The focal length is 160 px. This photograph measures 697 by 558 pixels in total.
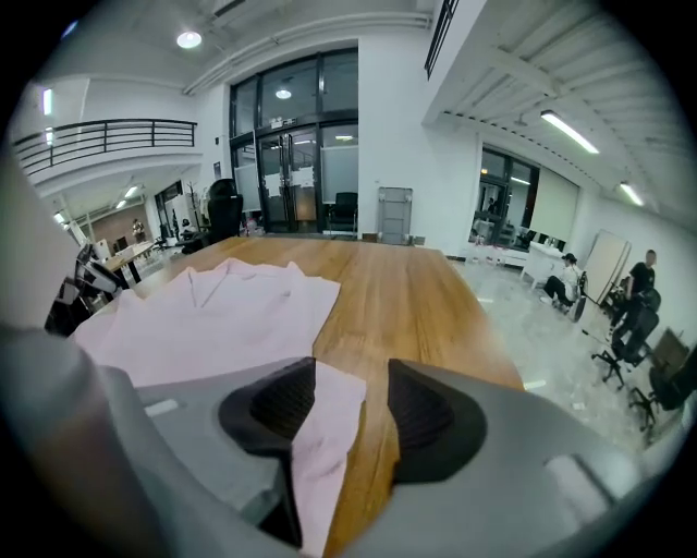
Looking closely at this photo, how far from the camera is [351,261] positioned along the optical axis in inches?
17.78

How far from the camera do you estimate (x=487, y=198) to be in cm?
279.7

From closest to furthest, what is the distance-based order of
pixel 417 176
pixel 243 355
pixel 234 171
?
pixel 243 355
pixel 417 176
pixel 234 171

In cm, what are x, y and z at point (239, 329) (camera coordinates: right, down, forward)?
(-15.1, 6.9, 19.4)

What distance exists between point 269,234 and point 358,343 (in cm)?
451.2

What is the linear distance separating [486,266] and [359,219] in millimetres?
2904

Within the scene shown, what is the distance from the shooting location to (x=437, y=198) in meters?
2.795

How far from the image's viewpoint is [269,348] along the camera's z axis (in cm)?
17.6

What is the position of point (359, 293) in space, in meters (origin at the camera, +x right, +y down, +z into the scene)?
(0.019, 0.028, 0.310)

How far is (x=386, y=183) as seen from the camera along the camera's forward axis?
113.50 inches

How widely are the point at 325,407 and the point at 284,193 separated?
4424 mm

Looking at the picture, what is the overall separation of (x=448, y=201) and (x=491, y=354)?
11.528 feet

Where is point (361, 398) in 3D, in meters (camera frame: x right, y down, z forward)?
(0.011, 0.120, 0.144)

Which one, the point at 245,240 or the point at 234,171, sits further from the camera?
the point at 234,171

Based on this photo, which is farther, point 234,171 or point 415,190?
point 234,171

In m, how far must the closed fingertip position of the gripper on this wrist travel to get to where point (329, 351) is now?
0.099

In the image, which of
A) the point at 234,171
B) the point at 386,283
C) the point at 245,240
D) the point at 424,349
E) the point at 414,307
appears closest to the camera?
the point at 424,349

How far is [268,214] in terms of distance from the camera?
155.06 inches

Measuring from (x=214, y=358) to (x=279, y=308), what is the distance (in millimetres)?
113

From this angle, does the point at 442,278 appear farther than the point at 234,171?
No

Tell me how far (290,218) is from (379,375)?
4377 millimetres

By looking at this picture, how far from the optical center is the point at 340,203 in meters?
3.338

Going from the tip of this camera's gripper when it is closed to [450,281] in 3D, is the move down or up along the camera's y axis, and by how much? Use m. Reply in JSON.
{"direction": "up", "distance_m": 0.047}

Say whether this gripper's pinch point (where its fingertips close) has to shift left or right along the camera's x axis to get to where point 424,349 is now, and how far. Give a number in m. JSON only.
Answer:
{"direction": "right", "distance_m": 0.105}

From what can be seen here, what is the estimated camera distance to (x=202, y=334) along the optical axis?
0.576ft

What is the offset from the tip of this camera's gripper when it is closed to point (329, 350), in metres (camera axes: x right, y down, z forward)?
(-0.019, 0.037, 0.091)

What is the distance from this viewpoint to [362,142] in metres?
2.604
